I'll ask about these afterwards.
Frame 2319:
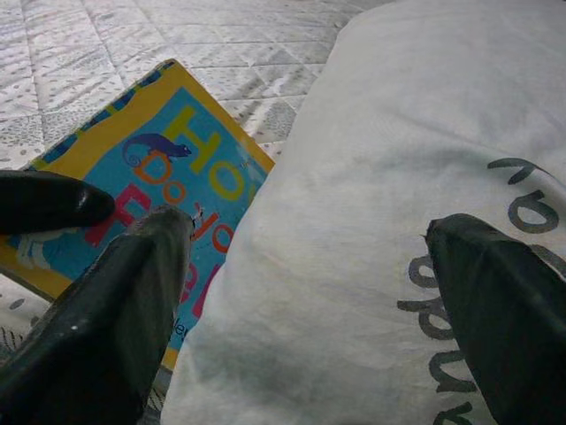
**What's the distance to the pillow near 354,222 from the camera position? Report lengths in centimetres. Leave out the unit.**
16.0

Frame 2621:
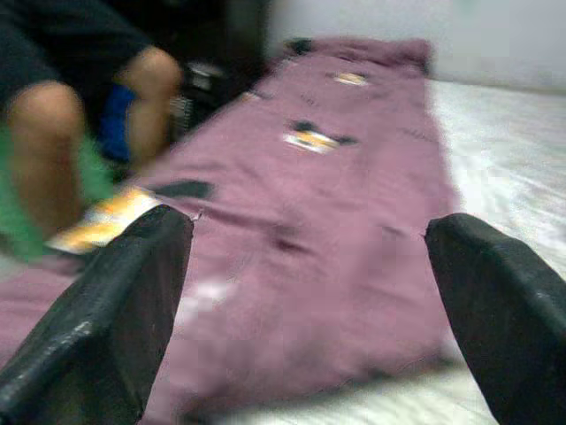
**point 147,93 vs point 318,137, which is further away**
point 147,93

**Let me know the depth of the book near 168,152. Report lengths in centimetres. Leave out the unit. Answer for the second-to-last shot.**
24.0

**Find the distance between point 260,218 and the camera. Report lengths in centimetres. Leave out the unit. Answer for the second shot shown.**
43.8

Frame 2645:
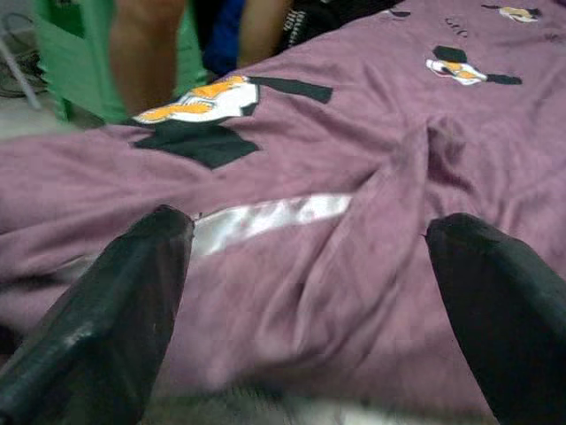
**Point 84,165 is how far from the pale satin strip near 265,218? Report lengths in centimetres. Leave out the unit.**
13.8

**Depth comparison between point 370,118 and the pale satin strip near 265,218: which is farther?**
point 370,118

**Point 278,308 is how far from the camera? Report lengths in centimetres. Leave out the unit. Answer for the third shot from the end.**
15.9

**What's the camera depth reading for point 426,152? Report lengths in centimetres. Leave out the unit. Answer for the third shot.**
20.3

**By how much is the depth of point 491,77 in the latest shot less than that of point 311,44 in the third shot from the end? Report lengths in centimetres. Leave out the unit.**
16.6

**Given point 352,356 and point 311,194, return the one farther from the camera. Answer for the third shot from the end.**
point 311,194

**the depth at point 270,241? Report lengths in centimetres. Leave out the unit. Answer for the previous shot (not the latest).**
32.5

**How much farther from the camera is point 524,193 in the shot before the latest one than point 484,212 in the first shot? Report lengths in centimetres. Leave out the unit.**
46.8

